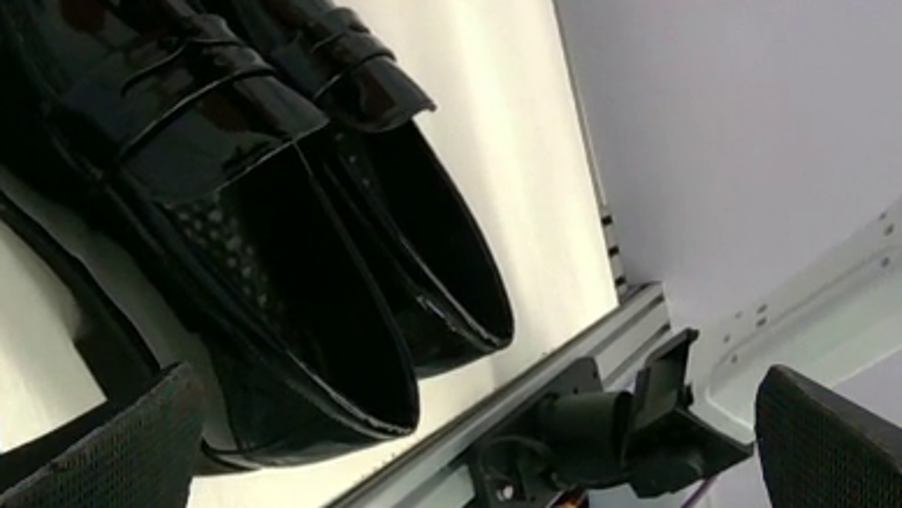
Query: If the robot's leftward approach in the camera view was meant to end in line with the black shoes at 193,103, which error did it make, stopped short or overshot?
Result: stopped short
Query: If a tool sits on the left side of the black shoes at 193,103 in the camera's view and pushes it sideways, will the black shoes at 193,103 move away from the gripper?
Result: no
